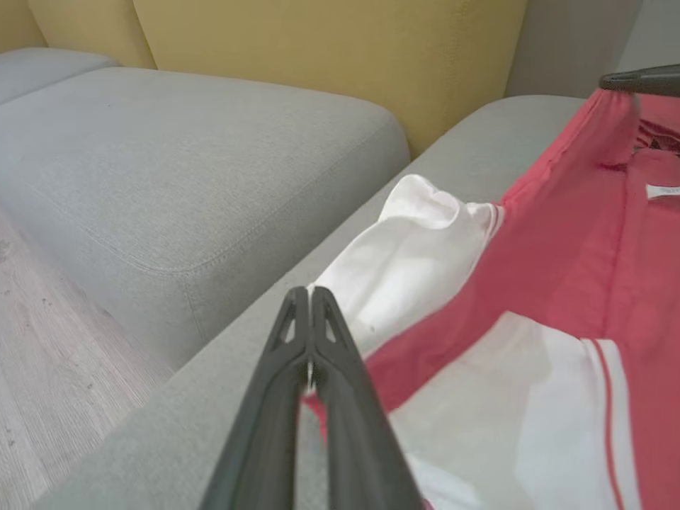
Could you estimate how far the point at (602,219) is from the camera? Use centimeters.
Roughly 31.6 centimeters.
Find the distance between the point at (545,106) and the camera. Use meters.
Roughly 0.545 meters.
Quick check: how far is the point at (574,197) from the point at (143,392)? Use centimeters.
Roughly 72.5 centimeters.
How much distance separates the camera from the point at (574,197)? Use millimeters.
Roughly 330 millimeters.
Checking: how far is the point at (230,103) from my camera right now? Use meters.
Roughly 0.655 meters.
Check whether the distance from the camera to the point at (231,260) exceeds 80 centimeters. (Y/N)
N.
